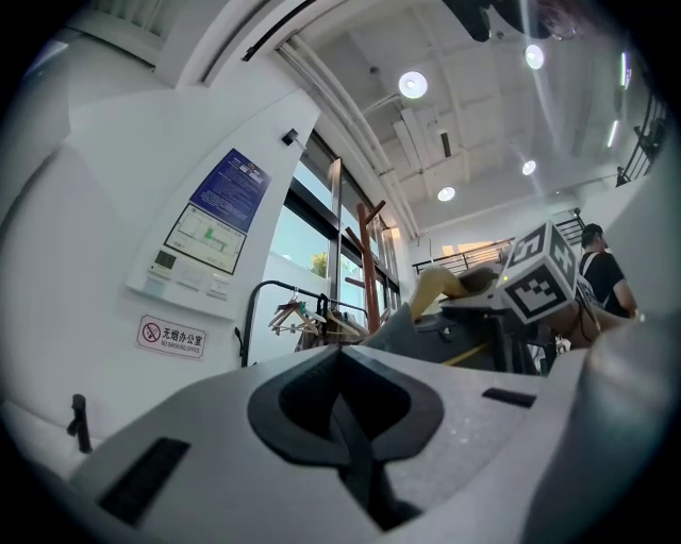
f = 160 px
From the viewpoint of this photo, the point at (282, 275) is 1.3 meters away.
The point at (239, 274) is at a depth of 0.6 meters.
Taking the point at (471, 160) as the reference, the point at (458, 194) is farther away by 1.2 meters.
